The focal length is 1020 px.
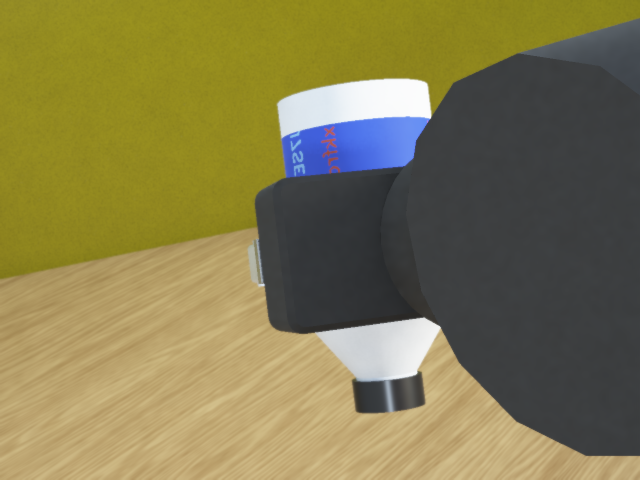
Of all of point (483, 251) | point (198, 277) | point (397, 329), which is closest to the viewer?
point (483, 251)

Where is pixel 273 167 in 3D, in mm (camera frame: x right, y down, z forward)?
(-135, -210, 2950)

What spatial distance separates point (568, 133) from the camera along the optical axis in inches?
7.15

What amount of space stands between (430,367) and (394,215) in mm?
1878

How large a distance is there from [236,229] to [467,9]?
0.938m

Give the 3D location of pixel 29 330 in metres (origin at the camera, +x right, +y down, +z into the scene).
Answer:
(-0.703, 0.219, 2.466)

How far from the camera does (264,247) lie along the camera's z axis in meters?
0.336

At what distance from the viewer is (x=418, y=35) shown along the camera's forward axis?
2.974m

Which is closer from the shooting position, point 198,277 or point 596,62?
point 596,62

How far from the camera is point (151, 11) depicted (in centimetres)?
268.1

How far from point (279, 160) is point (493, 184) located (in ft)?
9.063

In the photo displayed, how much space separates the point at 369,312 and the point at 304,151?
0.368 feet

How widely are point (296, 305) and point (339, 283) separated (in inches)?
0.60

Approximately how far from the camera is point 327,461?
1.863 m

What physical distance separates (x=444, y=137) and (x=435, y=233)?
0.073 ft

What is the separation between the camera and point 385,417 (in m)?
1.985

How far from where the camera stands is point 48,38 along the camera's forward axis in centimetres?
261.2

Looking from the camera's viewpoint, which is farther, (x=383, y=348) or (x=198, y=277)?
(x=198, y=277)

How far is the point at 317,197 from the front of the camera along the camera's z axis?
12.48 inches

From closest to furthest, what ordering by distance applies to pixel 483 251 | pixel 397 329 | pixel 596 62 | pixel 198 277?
pixel 596 62
pixel 483 251
pixel 397 329
pixel 198 277

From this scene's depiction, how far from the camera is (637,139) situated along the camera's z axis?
171mm

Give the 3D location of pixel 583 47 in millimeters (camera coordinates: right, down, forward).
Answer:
(48, -35, 186)

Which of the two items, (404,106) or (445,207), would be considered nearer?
(445,207)
